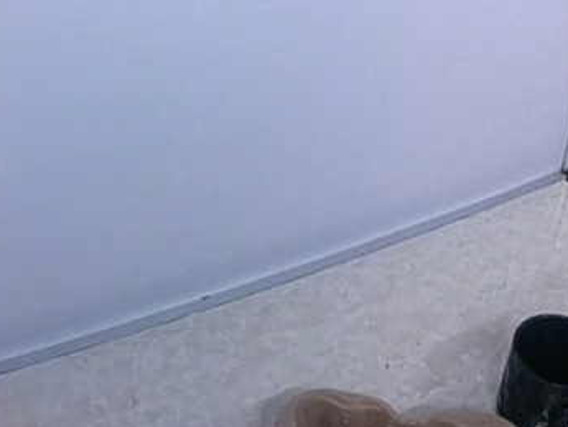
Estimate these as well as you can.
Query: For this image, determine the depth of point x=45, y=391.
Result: That's 54.2 centimetres.
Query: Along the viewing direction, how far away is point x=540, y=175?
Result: I'd estimate 89.4 centimetres.
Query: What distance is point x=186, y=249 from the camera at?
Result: Depth: 63.7 centimetres.
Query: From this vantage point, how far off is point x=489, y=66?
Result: About 72.8 centimetres from the camera.
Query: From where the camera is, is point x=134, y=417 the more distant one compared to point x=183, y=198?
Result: No.
